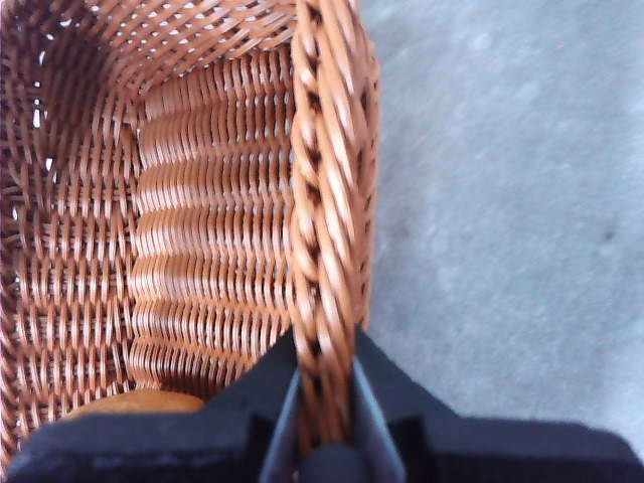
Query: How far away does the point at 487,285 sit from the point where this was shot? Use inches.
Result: Roughly 8.9 inches from the viewpoint.
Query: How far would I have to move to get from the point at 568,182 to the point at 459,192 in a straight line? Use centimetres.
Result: About 5.0 centimetres apart.
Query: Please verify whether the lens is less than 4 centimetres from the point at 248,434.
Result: no
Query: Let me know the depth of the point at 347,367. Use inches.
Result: I'd estimate 4.1 inches.
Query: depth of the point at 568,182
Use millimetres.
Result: 215 millimetres or so.
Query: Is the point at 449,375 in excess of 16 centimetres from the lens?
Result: yes
